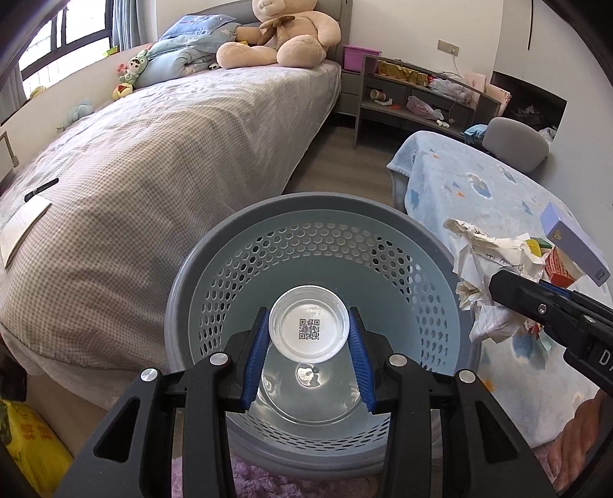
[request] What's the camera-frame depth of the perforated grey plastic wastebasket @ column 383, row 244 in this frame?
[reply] Its depth is about 0.265 m.
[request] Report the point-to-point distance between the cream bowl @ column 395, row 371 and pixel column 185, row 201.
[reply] No cream bowl in view, so I can't say.
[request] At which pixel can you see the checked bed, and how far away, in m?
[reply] column 153, row 153, 0.277 m
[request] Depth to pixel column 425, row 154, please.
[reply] Pixel column 425, row 154 sits about 0.406 m away.
